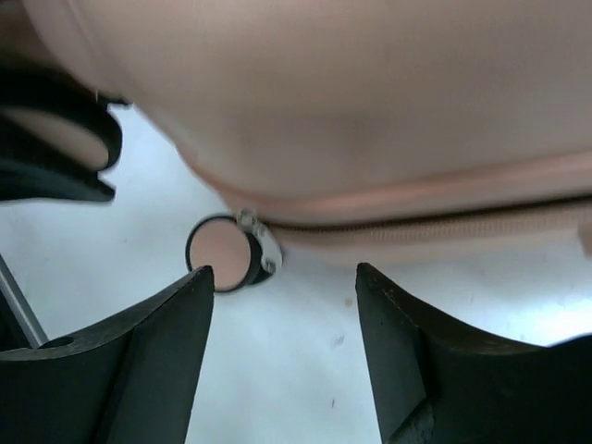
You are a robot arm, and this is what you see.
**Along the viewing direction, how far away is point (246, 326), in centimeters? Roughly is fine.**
Around 28 cm.

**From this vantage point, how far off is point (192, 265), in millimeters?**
It's 248 mm away.

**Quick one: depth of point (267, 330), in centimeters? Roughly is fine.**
It's roughly 27 cm from the lens.

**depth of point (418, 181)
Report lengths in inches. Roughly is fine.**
Close to 5 in.

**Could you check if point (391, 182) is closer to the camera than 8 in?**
yes

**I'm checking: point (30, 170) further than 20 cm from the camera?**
no

